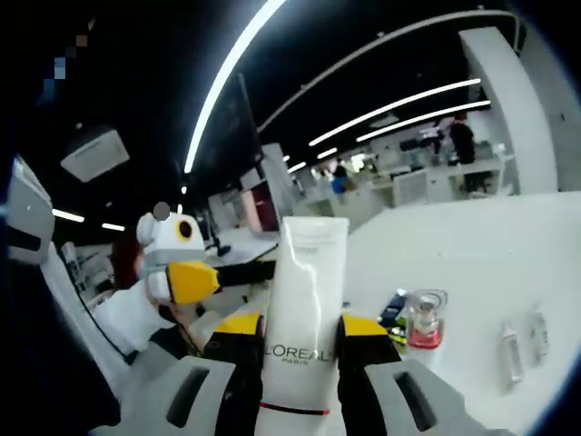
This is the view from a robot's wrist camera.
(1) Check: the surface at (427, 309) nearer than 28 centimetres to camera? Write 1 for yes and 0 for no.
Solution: 1
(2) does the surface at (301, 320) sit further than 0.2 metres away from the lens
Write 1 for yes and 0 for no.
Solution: 0
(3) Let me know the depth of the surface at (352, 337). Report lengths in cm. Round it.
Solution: approximately 8 centimetres
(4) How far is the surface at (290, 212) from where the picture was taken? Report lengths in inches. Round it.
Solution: approximately 171 inches
